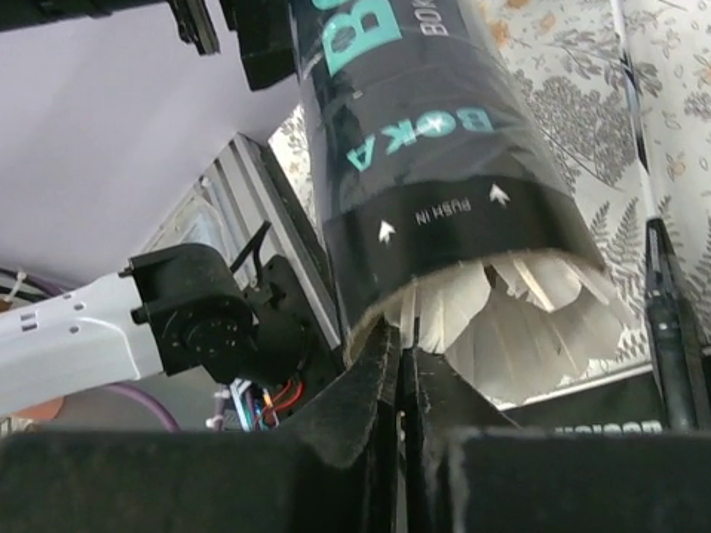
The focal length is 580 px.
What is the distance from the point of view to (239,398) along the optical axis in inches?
21.54

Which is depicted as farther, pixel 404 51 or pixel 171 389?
pixel 171 389

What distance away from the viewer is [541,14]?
1.482 ft

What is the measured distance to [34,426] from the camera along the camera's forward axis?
799mm

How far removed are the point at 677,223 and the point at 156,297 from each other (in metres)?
0.336

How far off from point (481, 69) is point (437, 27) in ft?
0.062

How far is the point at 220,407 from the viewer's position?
0.555 meters

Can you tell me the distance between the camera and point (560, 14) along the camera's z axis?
438 millimetres

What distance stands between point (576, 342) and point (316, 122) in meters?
0.092

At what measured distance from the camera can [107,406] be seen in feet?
2.295

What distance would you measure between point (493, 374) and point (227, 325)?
288mm

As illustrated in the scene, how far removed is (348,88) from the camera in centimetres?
15.5

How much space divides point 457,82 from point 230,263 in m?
0.504

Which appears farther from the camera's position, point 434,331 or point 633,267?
point 633,267

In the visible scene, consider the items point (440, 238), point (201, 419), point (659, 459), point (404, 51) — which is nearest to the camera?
point (659, 459)

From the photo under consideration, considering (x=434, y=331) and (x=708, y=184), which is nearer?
(x=434, y=331)

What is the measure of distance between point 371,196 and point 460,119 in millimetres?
29

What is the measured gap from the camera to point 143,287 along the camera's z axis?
0.412 meters

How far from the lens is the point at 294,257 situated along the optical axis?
0.555 metres

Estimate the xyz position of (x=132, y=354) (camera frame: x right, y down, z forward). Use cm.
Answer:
(-14.6, 5.8, 39.8)

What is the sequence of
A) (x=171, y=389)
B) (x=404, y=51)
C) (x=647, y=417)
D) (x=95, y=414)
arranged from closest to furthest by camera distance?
(x=404, y=51) < (x=647, y=417) < (x=171, y=389) < (x=95, y=414)

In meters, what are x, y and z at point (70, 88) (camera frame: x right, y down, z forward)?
(-0.284, -0.178, 0.601)

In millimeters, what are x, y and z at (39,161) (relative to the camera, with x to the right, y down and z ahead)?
(-333, -112, 640)
